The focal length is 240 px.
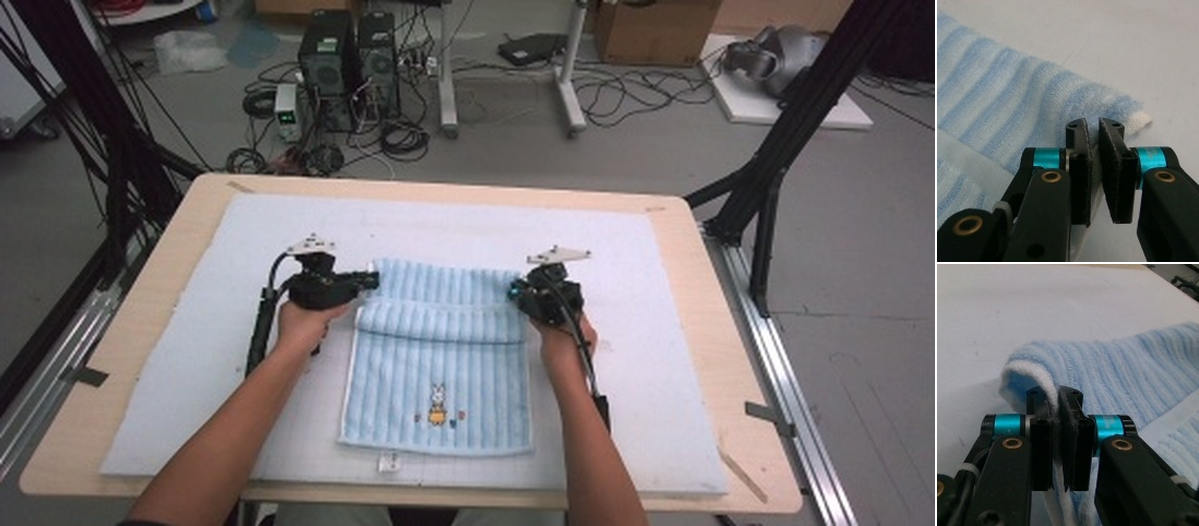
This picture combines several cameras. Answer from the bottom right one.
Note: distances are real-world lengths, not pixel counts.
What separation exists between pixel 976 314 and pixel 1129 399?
143mm

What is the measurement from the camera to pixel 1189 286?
328.9 centimetres

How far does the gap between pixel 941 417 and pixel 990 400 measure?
3.0 centimetres

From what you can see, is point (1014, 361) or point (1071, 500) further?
point (1014, 361)

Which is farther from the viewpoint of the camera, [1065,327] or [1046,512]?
[1065,327]

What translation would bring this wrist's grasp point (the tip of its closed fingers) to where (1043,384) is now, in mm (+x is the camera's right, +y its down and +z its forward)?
(-3, -13, 5)

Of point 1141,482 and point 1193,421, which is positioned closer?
point 1141,482

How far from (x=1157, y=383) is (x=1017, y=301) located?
15.0 cm

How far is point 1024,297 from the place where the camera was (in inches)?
9.62

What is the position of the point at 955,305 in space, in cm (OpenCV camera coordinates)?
(-9.5, -7.5, 18.7)

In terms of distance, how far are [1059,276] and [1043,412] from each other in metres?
0.282

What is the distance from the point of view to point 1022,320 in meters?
0.215

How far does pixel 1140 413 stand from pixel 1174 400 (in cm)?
4.5

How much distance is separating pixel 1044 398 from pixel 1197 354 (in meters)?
0.206

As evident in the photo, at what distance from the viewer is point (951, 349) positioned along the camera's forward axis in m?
0.155

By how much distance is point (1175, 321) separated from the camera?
1.234ft

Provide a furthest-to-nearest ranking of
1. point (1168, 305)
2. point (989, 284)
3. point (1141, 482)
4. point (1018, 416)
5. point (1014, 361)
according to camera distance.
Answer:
point (1168, 305)
point (989, 284)
point (1014, 361)
point (1018, 416)
point (1141, 482)

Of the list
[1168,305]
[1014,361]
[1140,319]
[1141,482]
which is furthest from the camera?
[1168,305]

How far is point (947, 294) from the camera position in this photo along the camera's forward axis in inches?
7.60

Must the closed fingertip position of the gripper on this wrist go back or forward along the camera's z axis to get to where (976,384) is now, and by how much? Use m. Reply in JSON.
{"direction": "forward", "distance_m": 0.032}

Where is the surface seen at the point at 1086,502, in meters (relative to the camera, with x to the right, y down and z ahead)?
(0.006, 0.041, 0.091)

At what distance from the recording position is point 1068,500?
8.9cm

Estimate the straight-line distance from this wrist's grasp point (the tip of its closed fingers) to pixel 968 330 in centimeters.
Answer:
10.8

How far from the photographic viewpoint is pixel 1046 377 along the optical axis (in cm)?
12.6

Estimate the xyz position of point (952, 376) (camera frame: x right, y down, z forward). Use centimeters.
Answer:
(-7.3, -1.1, 14.1)

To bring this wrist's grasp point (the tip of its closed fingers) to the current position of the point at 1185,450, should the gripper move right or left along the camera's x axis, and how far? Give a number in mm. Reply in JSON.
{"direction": "right", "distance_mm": 92}

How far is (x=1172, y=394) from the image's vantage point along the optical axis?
0.222 meters
